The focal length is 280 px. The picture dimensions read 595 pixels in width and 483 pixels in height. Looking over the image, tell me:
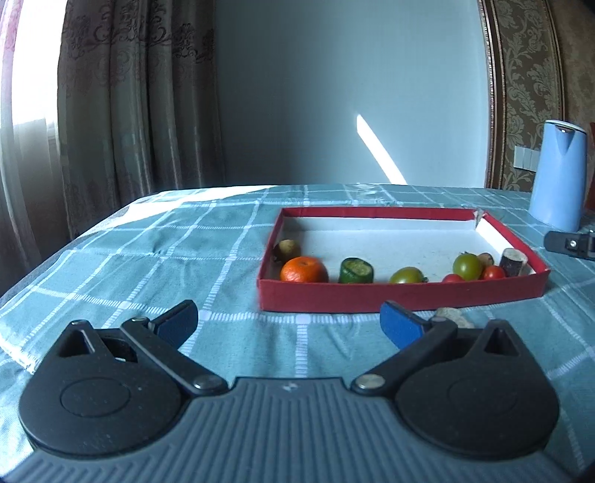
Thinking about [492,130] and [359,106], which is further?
[359,106]

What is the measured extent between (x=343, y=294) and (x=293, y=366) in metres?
0.072

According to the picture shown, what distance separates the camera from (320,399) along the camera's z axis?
55 millimetres

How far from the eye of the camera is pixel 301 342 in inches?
8.07

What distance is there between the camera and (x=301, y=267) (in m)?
0.244

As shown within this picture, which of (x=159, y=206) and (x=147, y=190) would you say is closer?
(x=159, y=206)

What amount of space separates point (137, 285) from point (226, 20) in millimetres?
1363

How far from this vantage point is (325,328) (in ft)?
0.714

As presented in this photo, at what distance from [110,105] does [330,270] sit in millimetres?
858

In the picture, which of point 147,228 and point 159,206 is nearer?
point 147,228

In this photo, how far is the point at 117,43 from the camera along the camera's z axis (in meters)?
0.594

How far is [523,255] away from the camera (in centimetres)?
23.2

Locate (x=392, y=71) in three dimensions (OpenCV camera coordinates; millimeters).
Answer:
(423, -674, 942)

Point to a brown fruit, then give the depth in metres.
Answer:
[286,250], 0.297 metres

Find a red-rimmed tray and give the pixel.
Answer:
[402, 297]

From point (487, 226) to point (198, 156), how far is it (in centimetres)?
114.7

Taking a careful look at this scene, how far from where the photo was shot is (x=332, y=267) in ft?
0.991

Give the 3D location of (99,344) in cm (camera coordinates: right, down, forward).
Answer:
(-6.0, 3.5, 6.7)

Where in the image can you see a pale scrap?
(451,316)

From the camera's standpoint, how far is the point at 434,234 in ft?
1.201
